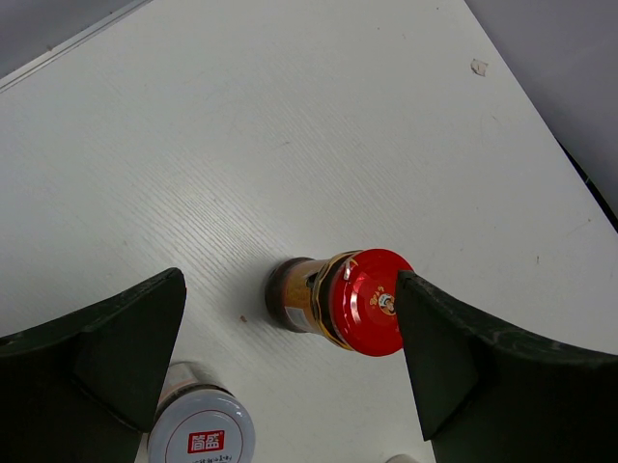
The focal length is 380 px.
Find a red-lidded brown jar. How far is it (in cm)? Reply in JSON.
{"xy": [338, 298], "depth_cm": 21.9}
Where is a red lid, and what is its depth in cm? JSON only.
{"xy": [365, 279], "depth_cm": 22.5}
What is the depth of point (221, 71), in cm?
34.5
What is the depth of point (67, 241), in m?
0.280
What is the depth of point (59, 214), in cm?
28.0
